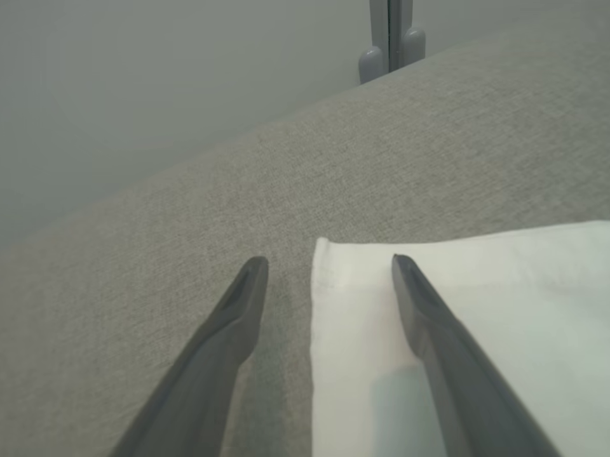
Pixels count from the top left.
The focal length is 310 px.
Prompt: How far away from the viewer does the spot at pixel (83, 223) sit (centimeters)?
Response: 17.7 cm

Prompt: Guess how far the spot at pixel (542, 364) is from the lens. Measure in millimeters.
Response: 76 mm

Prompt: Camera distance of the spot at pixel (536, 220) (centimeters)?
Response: 10.2 cm

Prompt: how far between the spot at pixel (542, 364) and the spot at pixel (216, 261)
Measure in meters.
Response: 0.116 m

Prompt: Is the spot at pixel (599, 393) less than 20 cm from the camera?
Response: yes

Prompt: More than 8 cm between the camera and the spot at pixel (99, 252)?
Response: yes

